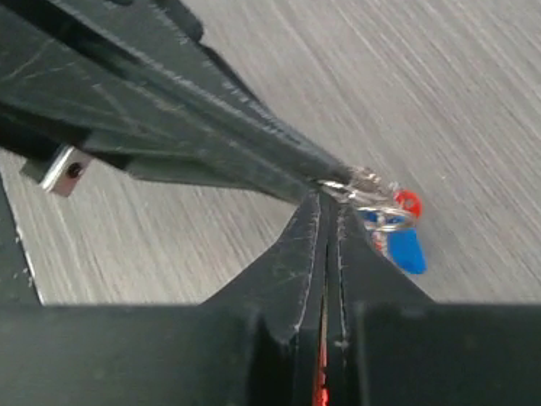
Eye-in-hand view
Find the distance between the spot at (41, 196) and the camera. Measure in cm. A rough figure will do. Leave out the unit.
40

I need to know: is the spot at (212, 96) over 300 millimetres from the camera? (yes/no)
no

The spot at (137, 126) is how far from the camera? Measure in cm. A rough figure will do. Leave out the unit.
15

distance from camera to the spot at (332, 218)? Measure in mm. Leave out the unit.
127

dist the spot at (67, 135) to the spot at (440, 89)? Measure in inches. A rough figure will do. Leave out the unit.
10

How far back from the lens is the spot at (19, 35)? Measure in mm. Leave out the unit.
134

